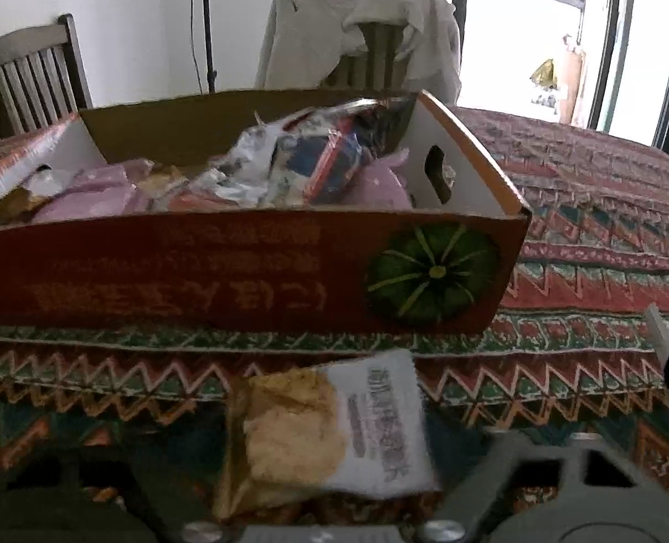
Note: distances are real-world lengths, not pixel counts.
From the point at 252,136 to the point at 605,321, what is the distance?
22.9 cm

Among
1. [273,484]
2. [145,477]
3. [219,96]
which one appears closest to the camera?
[145,477]

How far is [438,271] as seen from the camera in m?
0.173

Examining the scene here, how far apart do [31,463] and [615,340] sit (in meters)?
0.266

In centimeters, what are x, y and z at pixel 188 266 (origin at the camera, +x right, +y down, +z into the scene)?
(-6.2, -0.3, 16.7)

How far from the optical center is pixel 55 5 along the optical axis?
770 millimetres

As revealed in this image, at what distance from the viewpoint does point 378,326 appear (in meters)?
0.194

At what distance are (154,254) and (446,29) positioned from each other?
104.5 centimetres

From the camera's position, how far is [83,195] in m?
0.230

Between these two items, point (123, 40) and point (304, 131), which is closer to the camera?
point (304, 131)

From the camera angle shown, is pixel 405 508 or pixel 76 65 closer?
pixel 405 508

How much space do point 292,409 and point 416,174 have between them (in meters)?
0.229

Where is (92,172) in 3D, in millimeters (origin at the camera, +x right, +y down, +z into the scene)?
(-180, -78, 268)

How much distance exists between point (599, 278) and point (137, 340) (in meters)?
0.289

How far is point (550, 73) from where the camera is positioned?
3102 millimetres

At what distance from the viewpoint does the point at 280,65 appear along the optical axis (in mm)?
1012

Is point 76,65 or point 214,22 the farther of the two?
point 214,22

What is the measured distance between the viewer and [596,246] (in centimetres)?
27.7

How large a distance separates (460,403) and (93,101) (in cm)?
138.0

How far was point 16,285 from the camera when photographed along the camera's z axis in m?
0.171

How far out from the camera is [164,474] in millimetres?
72

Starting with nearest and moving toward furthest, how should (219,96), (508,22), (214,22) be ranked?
(219,96), (214,22), (508,22)

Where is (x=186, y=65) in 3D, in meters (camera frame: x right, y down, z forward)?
(-0.648, -0.939, 1.615)
